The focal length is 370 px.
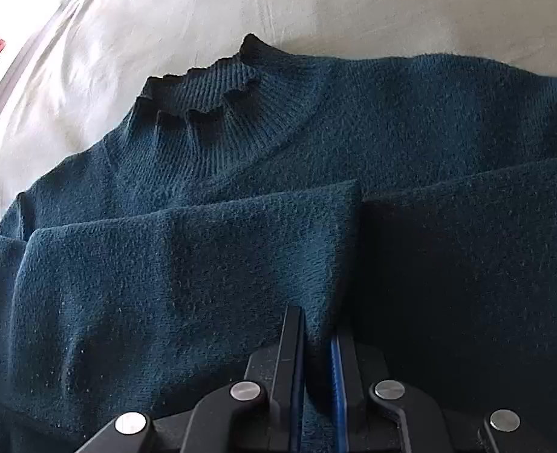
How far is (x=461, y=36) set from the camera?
16.0 cm

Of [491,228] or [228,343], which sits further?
[228,343]

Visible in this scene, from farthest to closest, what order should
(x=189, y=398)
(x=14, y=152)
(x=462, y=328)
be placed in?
(x=14, y=152) > (x=189, y=398) > (x=462, y=328)

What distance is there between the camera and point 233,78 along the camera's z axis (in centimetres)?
21.3

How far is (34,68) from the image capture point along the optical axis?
516 millimetres

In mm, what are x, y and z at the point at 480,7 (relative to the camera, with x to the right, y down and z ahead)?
(110, -124, 161)

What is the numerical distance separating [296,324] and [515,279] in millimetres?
75

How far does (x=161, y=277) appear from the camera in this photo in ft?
0.541

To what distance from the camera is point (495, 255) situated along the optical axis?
0.113 m

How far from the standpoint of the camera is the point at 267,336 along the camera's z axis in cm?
13.6

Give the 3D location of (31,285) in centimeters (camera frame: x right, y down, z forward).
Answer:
(-16.5, 3.9, 20.6)

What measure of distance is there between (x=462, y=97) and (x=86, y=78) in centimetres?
38.2

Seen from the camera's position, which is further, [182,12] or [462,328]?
[182,12]

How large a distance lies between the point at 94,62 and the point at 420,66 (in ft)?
1.209

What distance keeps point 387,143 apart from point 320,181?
3.4 cm

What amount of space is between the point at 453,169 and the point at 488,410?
91 mm

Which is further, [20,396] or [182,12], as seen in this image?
[182,12]

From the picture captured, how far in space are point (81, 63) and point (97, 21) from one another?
122 mm

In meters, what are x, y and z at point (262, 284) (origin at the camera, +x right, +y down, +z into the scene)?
(-0.007, 0.022, 0.145)

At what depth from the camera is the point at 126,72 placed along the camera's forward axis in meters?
0.306

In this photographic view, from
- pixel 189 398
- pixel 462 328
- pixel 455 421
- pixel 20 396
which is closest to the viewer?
pixel 455 421

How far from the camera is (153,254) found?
171 millimetres

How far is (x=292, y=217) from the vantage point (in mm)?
146
